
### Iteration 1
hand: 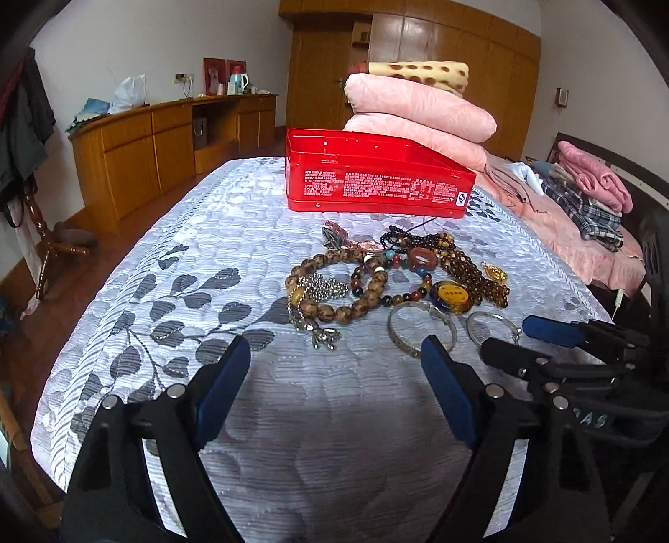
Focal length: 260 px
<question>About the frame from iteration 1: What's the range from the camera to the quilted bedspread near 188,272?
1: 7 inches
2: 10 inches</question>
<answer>1</answer>

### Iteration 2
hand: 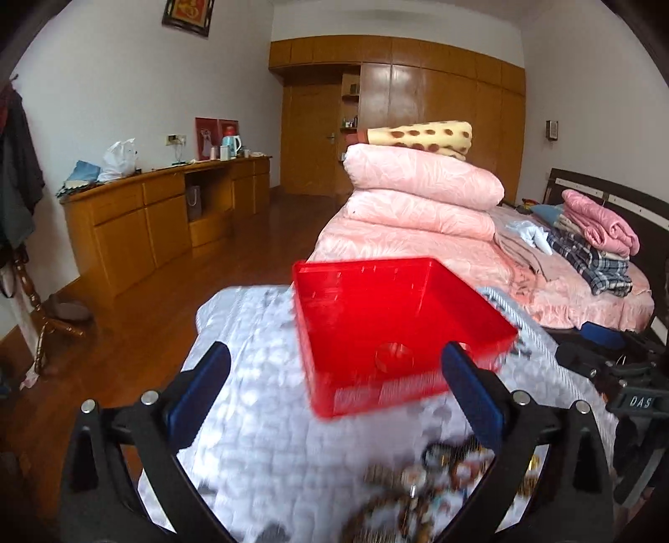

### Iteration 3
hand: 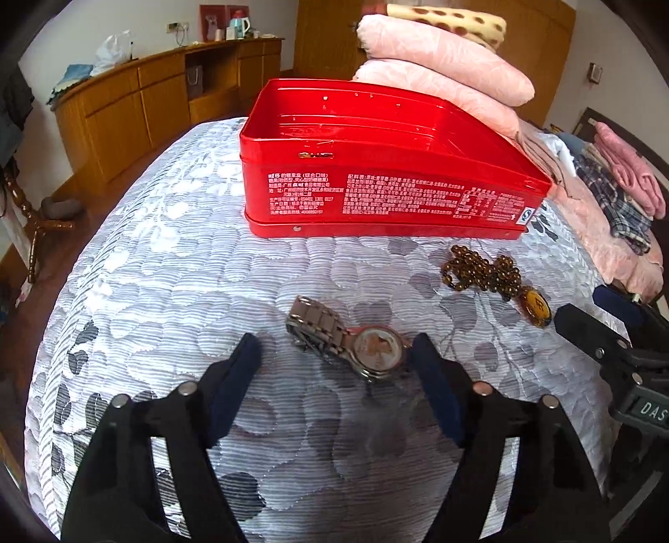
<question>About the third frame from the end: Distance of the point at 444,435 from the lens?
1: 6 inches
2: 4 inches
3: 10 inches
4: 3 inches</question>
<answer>2</answer>
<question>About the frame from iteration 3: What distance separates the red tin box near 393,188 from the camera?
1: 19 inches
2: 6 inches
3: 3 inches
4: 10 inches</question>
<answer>2</answer>
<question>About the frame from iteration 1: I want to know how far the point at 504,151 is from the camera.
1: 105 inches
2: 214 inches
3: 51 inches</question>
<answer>1</answer>
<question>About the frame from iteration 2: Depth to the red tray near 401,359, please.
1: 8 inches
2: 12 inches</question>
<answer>2</answer>
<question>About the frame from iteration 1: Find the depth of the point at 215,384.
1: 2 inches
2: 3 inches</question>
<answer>2</answer>
